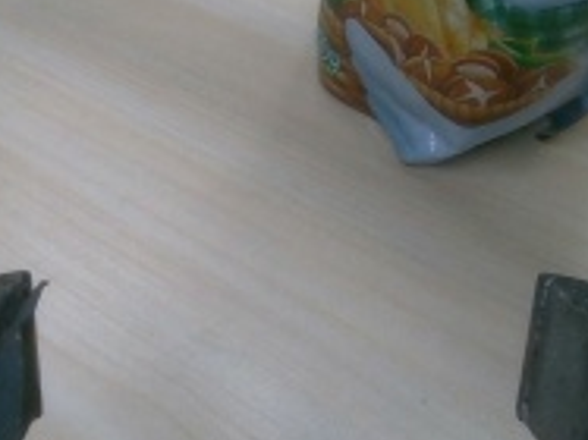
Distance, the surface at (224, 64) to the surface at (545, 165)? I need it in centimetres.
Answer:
9.6cm
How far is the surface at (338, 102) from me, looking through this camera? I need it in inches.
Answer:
8.0in
